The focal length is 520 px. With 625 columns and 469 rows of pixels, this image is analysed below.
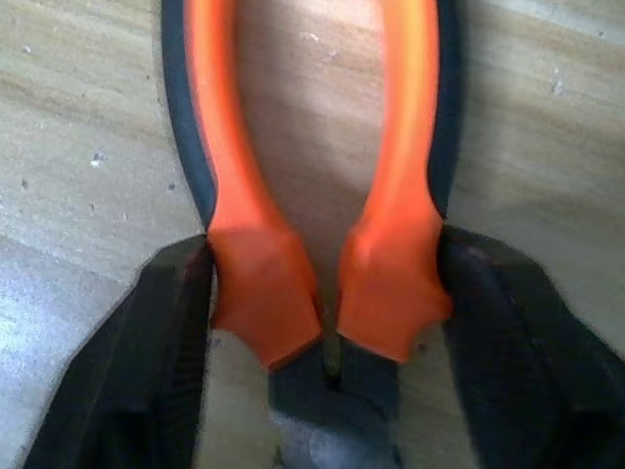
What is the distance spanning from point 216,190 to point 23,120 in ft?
0.17

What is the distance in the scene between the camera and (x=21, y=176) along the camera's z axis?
10.7cm

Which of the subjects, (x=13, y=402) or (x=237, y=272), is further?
(x=13, y=402)

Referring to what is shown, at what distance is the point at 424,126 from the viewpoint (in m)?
0.09

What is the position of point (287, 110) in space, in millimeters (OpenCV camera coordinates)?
(-5, -25, 105)

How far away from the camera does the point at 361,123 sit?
4.13 inches

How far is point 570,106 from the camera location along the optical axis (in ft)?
0.34

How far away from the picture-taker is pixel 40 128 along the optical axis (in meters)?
0.10

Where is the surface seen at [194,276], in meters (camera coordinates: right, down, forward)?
(-0.018, 0.006, 0.079)

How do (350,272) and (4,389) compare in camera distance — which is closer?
(350,272)

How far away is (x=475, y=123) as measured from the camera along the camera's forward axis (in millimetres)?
105

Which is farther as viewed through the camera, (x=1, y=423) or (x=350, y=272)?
(x=1, y=423)

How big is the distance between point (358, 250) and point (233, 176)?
0.02 meters

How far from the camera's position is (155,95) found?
0.11 meters

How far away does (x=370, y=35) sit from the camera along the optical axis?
4.10 inches

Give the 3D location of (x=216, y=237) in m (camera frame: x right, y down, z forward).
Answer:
(-0.017, 0.000, 0.089)

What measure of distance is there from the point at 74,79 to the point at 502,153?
0.09 m

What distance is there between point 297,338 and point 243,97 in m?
0.05

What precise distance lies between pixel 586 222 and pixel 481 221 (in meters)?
0.02

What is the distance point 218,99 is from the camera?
0.288 feet
